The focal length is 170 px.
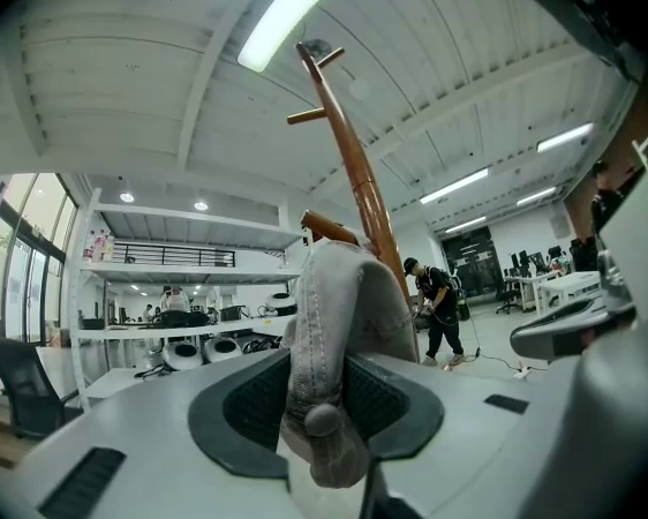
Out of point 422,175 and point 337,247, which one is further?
point 422,175

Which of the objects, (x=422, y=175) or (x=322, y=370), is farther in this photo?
(x=422, y=175)

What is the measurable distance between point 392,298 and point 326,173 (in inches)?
103.83

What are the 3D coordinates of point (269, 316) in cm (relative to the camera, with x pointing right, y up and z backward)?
(-53.2, -56.0, -159.0)

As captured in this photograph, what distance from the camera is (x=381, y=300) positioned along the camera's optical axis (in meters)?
0.108

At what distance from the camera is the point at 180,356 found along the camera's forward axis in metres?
0.926

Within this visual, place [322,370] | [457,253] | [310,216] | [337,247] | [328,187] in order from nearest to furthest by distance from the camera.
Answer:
[322,370] < [337,247] < [310,216] < [328,187] < [457,253]

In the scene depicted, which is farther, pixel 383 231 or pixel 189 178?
pixel 189 178

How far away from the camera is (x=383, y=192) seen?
303.7 cm

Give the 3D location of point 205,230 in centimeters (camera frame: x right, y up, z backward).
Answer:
(-103.1, 27.0, -132.2)

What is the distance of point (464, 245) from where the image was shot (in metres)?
4.746

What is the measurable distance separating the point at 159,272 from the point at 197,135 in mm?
1476

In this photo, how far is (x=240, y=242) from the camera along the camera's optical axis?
1735 millimetres

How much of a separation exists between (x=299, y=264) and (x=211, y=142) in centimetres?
171.0

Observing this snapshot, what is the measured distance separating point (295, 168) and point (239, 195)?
848 millimetres

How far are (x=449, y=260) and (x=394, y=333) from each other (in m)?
6.395

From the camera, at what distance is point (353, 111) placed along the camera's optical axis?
1489 mm

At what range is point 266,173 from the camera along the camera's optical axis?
2.188 m

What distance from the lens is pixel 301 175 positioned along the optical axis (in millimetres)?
2373

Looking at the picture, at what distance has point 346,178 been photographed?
2.270m

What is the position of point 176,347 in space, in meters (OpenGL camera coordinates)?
(-1.147, -0.692, -0.995)

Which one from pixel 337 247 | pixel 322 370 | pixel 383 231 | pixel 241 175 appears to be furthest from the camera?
pixel 241 175

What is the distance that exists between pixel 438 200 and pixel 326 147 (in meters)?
2.296
